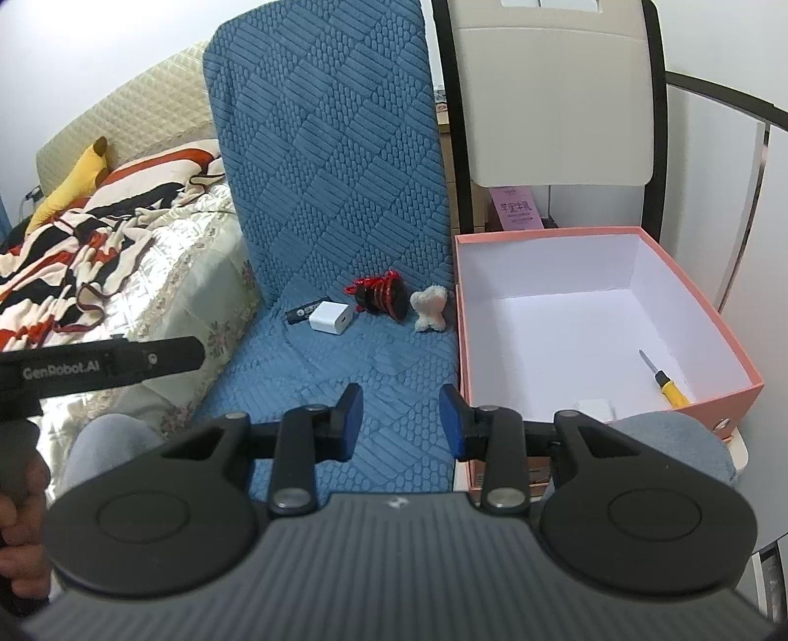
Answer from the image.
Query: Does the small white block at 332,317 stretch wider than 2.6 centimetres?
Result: yes
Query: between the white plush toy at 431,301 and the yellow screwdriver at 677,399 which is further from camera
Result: the white plush toy
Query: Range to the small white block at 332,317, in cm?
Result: around 55.7 centimetres
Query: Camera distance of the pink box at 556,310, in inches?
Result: around 20.7 inches
